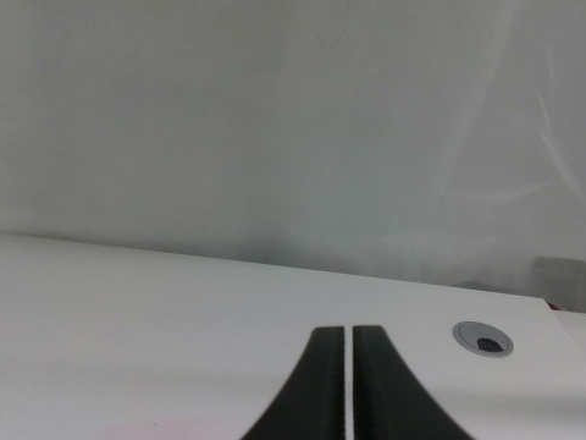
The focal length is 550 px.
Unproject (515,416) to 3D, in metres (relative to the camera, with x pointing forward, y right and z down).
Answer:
(0.421, 0.173, 0.152)

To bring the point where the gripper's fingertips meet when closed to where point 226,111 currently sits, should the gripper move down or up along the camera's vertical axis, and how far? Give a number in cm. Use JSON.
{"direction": "up", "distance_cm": 14.0}

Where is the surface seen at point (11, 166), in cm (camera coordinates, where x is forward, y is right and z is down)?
(55.2, -27.2, -5.1)

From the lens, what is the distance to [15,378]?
15.14 inches

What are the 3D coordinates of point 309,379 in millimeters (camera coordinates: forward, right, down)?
(91, 3, 26)

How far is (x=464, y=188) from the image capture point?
609 millimetres

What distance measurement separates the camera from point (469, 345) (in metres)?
0.504

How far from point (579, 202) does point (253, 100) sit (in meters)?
0.393

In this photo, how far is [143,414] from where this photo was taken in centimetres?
36.9

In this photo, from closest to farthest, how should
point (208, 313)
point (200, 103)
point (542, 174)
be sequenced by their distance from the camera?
point (208, 313), point (200, 103), point (542, 174)

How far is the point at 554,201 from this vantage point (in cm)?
62.6

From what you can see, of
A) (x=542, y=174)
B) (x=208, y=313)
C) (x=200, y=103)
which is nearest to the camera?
(x=208, y=313)

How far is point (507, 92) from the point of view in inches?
22.51

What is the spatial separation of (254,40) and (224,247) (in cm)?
22.0

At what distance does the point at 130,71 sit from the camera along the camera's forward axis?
53.1 centimetres

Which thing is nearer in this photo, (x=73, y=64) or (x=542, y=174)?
(x=73, y=64)

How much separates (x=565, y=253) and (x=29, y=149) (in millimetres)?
601

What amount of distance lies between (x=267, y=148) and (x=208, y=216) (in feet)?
0.324

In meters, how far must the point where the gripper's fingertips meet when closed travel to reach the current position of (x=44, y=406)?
0.312

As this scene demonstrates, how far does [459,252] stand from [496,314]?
0.294ft

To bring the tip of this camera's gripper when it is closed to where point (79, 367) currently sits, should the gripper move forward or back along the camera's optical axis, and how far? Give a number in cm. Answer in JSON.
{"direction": "forward", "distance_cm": 28.5}

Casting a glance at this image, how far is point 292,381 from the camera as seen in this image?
0.092 m

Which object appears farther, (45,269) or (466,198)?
(466,198)

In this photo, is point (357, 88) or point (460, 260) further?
point (460, 260)

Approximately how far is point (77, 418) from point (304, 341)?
0.188 metres

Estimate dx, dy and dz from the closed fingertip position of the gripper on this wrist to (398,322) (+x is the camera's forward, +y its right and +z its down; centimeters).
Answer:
(41.2, 8.9, 6.6)

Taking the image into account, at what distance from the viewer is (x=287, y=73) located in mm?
542
